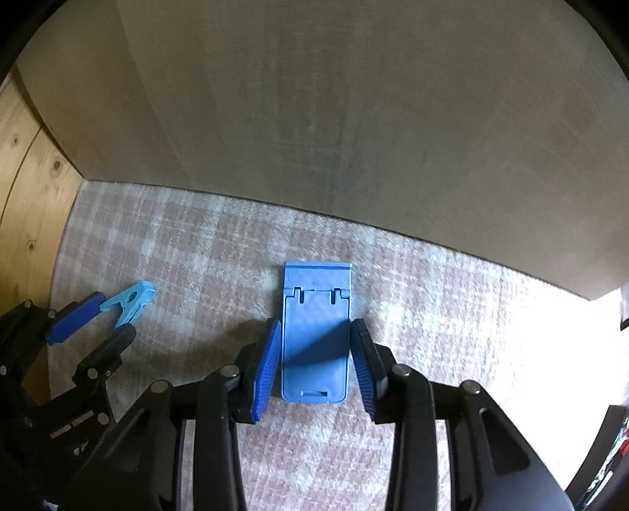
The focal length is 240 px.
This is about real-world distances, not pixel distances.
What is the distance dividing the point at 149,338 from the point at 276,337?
11.5 centimetres

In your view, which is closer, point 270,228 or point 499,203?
point 499,203

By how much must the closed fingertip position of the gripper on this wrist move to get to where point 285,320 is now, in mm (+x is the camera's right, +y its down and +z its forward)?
(-17, -6, 0)

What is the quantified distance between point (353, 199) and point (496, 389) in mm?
182

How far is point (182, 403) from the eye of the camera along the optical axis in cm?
6.3

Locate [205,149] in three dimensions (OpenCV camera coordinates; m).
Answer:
(-0.065, -0.069, 0.121)

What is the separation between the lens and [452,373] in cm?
13.6

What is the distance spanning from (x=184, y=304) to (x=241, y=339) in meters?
0.049

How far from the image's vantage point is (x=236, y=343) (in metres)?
0.146

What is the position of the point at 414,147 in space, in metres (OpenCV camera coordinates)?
(0.044, -0.052, 0.091)

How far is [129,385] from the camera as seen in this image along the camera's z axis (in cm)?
13.9

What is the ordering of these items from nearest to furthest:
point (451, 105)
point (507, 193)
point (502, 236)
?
point (451, 105), point (507, 193), point (502, 236)

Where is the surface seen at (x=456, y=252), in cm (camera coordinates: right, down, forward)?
(10.1, -0.9, 15.2)

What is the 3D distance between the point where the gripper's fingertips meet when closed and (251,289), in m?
0.053

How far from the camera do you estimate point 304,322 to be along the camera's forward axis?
0.422 feet

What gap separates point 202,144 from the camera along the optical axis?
11.7 cm

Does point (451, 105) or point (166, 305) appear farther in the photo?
point (166, 305)

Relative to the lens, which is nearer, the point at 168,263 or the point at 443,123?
the point at 443,123

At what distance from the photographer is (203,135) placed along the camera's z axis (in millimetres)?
110

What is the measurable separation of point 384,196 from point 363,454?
170 mm

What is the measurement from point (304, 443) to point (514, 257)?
0.198 meters

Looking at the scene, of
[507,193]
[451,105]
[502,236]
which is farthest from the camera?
[502,236]

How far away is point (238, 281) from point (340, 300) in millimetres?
69

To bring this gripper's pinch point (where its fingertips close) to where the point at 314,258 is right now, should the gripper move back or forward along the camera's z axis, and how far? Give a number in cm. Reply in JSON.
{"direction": "forward", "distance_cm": 2.6}

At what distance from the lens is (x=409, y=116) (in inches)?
3.03

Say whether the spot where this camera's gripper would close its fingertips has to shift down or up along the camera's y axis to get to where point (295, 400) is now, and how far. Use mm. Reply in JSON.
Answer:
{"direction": "down", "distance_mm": 41}

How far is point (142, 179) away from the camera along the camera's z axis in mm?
161
